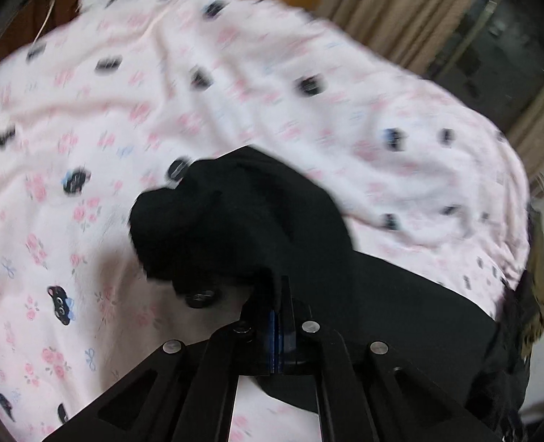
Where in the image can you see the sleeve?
(235,220)

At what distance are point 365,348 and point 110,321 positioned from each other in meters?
0.16

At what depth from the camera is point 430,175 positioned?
0.864 feet

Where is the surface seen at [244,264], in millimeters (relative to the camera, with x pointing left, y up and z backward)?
(13, -21, -106)

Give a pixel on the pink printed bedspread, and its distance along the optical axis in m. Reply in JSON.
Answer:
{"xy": [235, 91], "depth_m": 0.229}

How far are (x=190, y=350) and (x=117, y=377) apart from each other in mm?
105

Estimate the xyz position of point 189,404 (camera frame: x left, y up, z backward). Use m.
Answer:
(0.021, -0.046, -0.039)

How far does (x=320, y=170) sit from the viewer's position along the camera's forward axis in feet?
0.82

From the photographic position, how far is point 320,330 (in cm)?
7.2

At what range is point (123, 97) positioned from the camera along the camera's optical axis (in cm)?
18.2

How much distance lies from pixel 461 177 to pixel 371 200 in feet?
0.67

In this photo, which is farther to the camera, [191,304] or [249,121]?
[249,121]

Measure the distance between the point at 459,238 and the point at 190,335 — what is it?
1.480 ft

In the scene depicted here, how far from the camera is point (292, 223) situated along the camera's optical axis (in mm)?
137

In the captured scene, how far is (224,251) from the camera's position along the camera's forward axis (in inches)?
4.20

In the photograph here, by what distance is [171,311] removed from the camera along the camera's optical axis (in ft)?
0.44

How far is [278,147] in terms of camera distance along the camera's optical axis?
24.2 centimetres

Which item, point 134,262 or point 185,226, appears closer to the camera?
point 185,226
